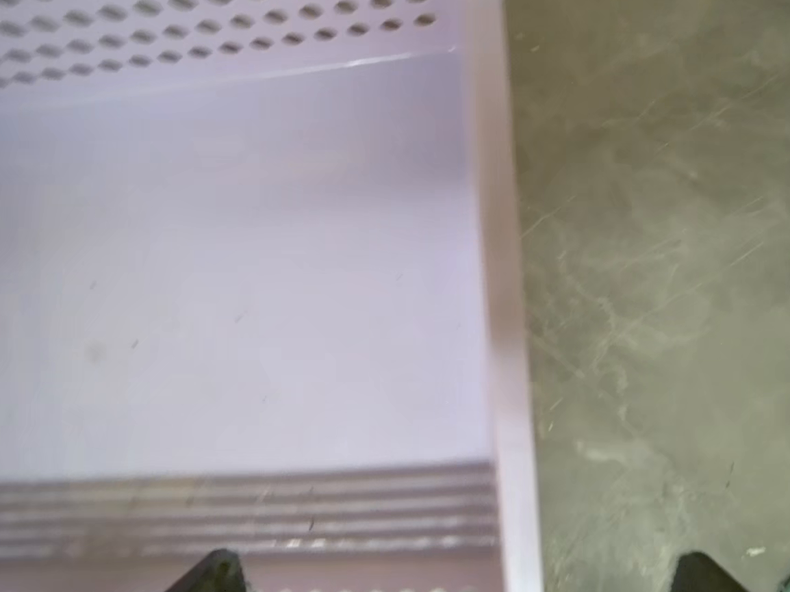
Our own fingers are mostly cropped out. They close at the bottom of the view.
The forward offset of the basket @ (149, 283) from the gripper's fingertips along the gripper's pointing direction is 16.0 centimetres.
The side of the gripper that the basket is on is the left.
